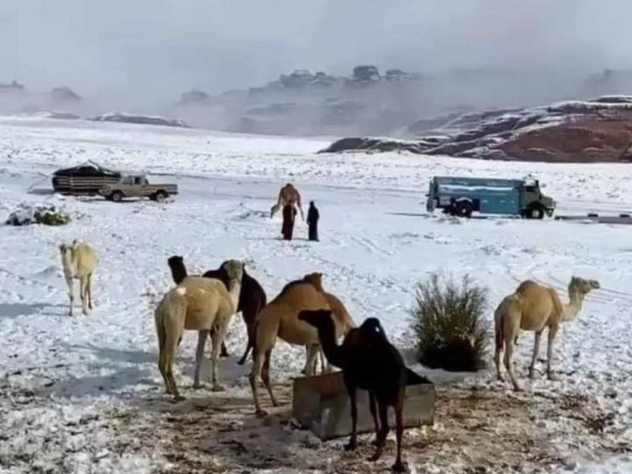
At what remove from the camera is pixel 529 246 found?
88.1 ft

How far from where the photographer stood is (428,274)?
68.6 feet

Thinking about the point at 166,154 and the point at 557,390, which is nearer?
the point at 557,390

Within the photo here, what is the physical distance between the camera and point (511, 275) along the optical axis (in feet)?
69.5

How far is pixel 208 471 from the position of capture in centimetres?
839

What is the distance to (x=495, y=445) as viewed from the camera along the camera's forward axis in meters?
9.26

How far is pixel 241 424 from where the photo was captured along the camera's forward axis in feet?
31.9

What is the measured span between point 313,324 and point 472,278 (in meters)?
11.8

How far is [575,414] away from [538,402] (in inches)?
23.5

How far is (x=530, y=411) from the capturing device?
10.4 metres

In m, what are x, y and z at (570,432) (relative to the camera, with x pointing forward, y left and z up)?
(9.66, -2.81, -2.15)

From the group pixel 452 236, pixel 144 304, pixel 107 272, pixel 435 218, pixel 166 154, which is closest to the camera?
pixel 144 304

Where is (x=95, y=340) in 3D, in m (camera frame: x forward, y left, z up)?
(13.50, 3.40, -1.59)

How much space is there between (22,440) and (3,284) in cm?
961

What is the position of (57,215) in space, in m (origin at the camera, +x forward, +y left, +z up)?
(27.47, 8.09, 0.68)

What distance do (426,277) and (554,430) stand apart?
1076cm

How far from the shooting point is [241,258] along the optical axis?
22.3 meters

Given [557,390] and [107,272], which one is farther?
[107,272]

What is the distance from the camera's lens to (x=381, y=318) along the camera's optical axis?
51.9 ft

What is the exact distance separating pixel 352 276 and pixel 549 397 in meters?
9.43

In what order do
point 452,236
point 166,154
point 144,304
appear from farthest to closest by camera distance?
point 166,154 → point 452,236 → point 144,304

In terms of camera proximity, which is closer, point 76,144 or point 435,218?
point 435,218

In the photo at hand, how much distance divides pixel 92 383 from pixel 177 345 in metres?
1.16
